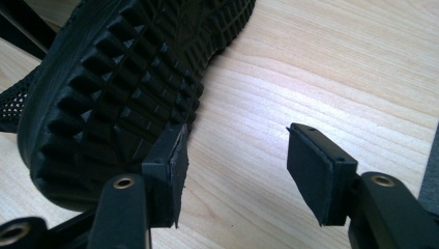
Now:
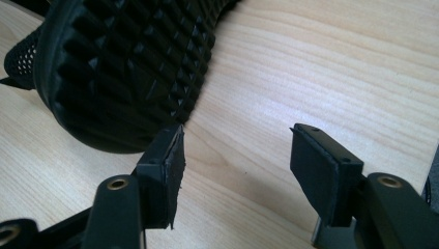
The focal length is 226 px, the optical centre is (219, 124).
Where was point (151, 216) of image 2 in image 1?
on the gripper
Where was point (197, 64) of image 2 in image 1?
[185, 115]
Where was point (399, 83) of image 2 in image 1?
[379, 135]
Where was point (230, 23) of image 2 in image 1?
[219, 68]
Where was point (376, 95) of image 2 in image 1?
[358, 147]
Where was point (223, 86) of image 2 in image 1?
[211, 133]
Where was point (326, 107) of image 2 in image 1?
hidden
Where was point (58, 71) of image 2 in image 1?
[41, 150]
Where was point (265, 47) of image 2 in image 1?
[253, 93]
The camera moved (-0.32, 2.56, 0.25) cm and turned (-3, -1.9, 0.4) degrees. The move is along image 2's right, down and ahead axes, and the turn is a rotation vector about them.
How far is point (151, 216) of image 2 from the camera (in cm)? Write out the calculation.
Match in image 1: it moves with the camera, so can't triangulate
Depth by eye ≈ 7.0 cm
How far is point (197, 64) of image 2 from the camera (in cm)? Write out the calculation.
Match in image 1: (185, 115)
Lens distortion: small
Without the rotation = (185, 115) rotated by (3, 1.9, -0.4) degrees = (192, 103)
Shift in y = 103 - 64 = 39 px
Pixels from centre = 103 - 124 = -21 px
Depth = (focal length × move down - pixels from centre × move ahead) / shift = (226 × 2.56 - (-21) × 0.25) / 39 = (578.56 - (-5.25)) / 39 = 583.81 / 39 = 15.0 cm
